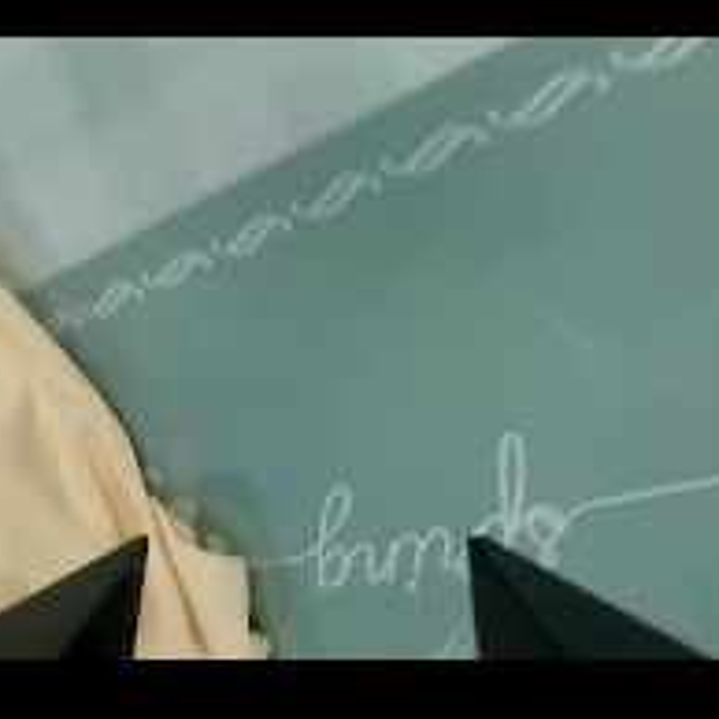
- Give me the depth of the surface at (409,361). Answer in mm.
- The distance from the camera to the surface at (409,361) is 277 millimeters.
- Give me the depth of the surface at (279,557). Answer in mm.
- The distance from the camera to the surface at (279,557) is 312 millimeters.
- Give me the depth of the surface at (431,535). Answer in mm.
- The distance from the camera to the surface at (431,535) is 285 millimeters.
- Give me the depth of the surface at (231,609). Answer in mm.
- The distance from the camera to the surface at (231,609) is 300 millimeters.
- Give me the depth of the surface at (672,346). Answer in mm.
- The distance from the camera to the surface at (672,346) is 242 millimeters.
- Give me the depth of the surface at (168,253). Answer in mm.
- The distance from the camera to the surface at (168,253) is 313 millimeters.
